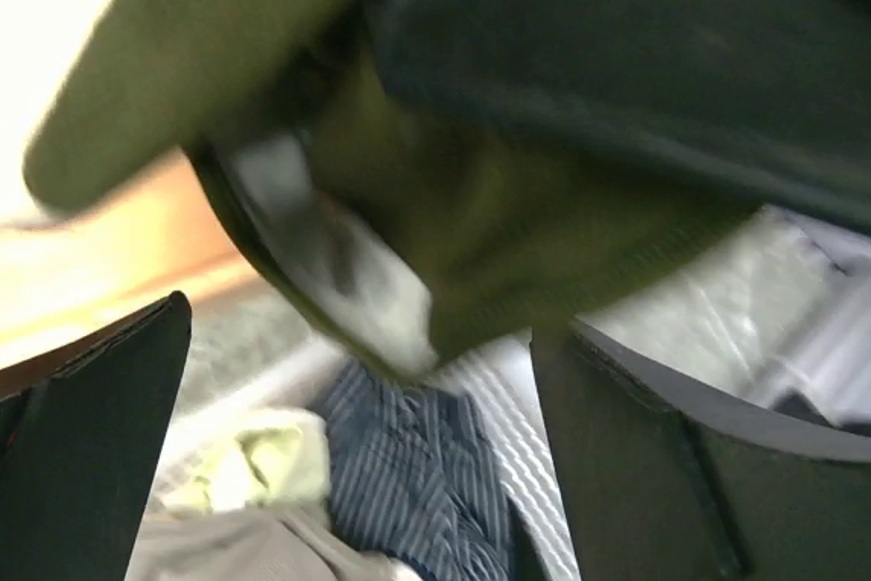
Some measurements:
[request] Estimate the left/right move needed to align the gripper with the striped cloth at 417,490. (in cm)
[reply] 3 centimetres right
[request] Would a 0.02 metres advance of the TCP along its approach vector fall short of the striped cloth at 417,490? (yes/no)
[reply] Yes
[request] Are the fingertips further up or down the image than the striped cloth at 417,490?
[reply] Up
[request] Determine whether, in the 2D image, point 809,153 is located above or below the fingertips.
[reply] Above
